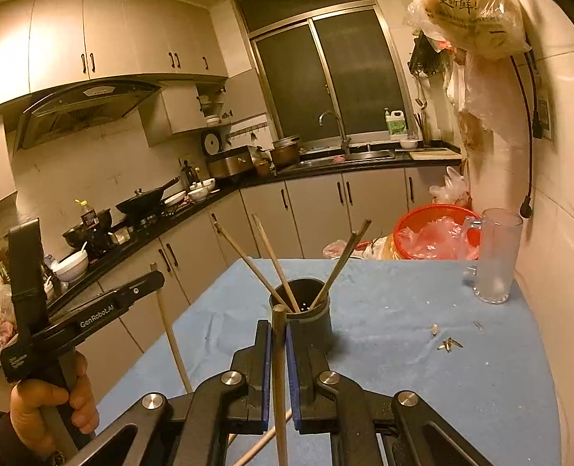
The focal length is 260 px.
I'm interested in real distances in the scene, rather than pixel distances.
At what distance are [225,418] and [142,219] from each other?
1414mm

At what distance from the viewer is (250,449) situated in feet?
0.714

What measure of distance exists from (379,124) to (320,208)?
89.4 centimetres

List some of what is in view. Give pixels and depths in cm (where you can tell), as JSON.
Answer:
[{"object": "frosted glass mug", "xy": [497, 256]}, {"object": "tabletop", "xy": [424, 373], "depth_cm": 26.3}, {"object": "matt black plastic holder", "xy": [307, 312], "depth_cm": 30.4}, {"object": "blue-clothed bench", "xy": [404, 373], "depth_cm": 27.6}]

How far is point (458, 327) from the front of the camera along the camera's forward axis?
0.312 m

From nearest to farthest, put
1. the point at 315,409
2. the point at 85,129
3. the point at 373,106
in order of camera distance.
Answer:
the point at 315,409
the point at 85,129
the point at 373,106

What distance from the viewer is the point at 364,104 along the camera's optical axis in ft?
5.709

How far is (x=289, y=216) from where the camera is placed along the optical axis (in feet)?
5.537

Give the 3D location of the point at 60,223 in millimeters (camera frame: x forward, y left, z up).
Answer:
(1024, 1280, 102)

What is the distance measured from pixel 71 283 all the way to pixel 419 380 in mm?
1150

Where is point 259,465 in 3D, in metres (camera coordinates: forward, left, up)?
(0.196, 0.028, -0.259)

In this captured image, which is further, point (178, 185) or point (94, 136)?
point (178, 185)

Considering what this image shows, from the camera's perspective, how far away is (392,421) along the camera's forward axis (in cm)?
5.6

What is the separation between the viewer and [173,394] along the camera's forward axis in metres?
0.311

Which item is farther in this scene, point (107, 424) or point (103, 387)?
point (103, 387)

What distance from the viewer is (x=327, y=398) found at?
2.69 inches

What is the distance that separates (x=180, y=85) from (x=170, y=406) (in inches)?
78.52

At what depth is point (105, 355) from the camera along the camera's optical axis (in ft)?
2.562
